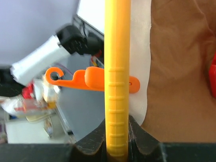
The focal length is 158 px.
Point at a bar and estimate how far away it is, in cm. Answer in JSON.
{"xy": [117, 80], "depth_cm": 6.5}
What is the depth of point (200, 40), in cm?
26.1
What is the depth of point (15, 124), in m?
2.502
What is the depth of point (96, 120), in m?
0.633
